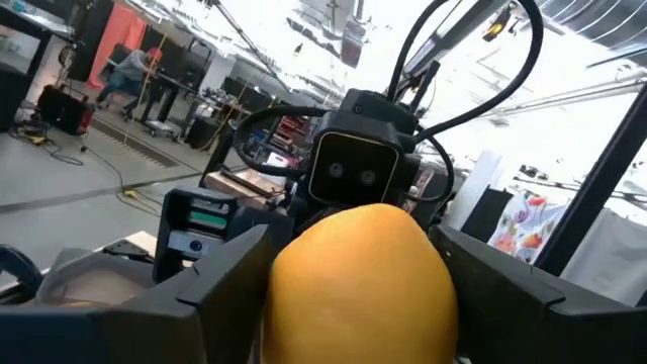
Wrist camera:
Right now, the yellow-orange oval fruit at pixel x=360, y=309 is 3.6 centimeters from the gripper tips.
